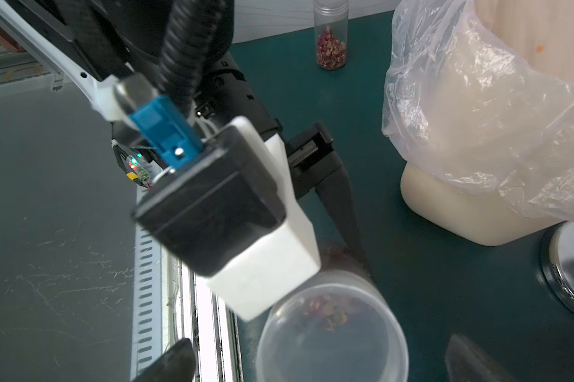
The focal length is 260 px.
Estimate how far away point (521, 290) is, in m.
0.374
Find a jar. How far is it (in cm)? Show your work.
Pixel: (334, 9)
Edges: (314, 27), (347, 25)
Size in pixels = √((347 − 314)² + (27 − 25)²) = 33 px
Physical size ≈ 6.2 cm
Distance = focal length × physical size / size in pixels = 260 × 6.2 / 33 = 48.8 cm
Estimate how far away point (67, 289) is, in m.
0.381
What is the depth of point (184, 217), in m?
0.066
